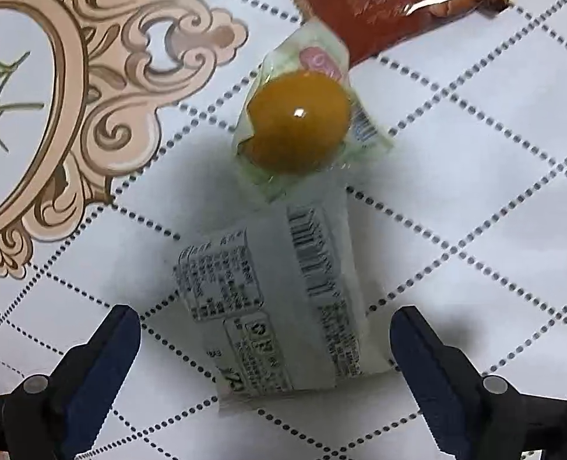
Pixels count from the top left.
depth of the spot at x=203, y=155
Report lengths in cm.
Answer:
roughly 14.4 centimeters
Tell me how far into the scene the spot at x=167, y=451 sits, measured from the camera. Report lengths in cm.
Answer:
roughly 17.2 centimeters
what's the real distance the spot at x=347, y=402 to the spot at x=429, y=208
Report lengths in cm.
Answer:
roughly 9.7 centimeters
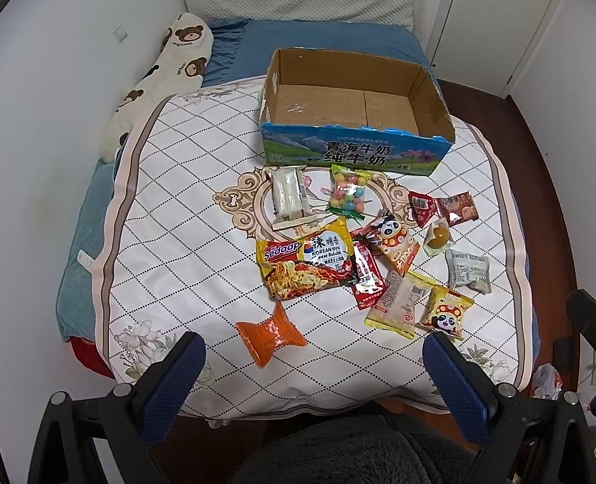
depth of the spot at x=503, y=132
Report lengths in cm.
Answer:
roughly 146.1 centimeters
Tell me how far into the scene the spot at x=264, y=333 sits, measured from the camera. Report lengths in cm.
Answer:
roughly 38.2 centimeters
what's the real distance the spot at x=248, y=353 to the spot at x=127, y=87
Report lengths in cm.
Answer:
roughly 129.6 centimeters
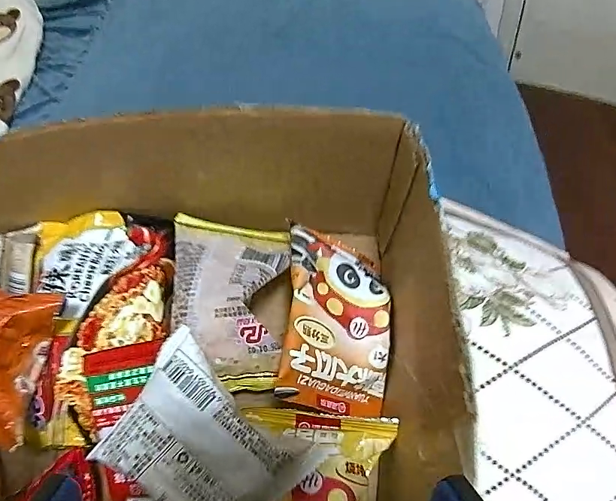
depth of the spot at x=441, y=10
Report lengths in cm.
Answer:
roughly 108.8 centimeters
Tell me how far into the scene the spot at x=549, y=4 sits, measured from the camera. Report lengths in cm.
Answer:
roughly 134.1 centimeters
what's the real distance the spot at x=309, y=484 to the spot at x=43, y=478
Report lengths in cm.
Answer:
roughly 15.0 centimeters
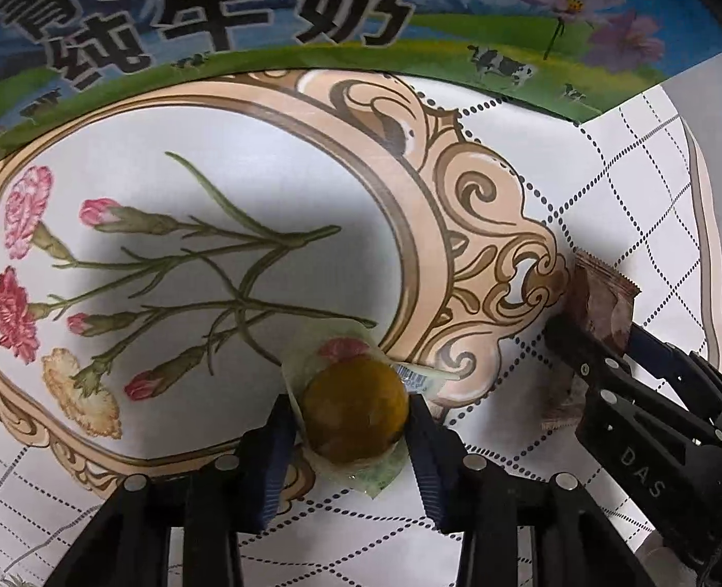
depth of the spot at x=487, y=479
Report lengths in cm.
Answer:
roughly 6.4 centimeters
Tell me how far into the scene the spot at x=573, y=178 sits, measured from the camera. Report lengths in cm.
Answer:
roughly 13.3 centimeters
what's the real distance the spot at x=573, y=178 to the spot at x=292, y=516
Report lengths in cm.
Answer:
roughly 22.6 centimeters
